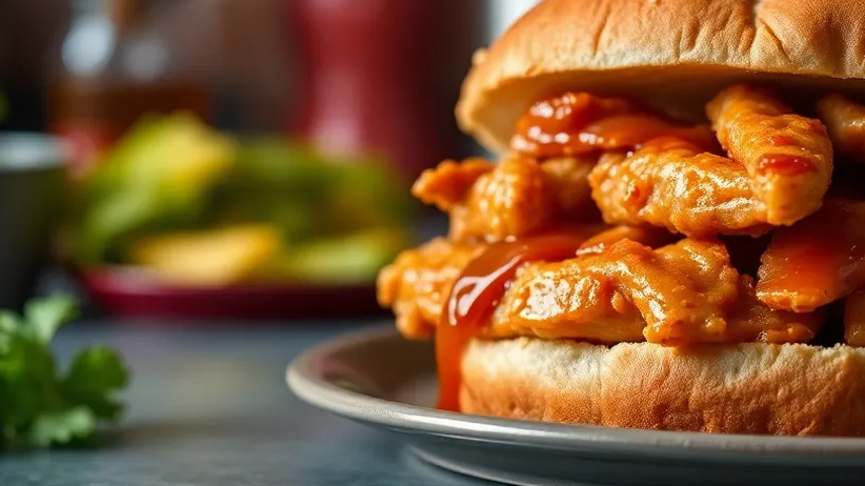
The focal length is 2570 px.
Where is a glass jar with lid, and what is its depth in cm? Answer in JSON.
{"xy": [118, 40], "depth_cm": 131.4}
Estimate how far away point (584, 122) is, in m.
0.798
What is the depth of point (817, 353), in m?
0.743
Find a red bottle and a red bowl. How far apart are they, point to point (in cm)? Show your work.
Red bottle: pixel (374, 18), depth ≈ 157.5 cm
Red bowl: pixel (224, 298), depth ≈ 106.6 cm
Difference in the image plane ≈ 14.9 cm
Depth difference = 157.5 - 106.6 = 50.9 cm
Straight-line distance = √(difference in the image plane² + depth difference²) = √(14.9² + 50.9²) = 53.0 cm
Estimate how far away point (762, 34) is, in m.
0.759
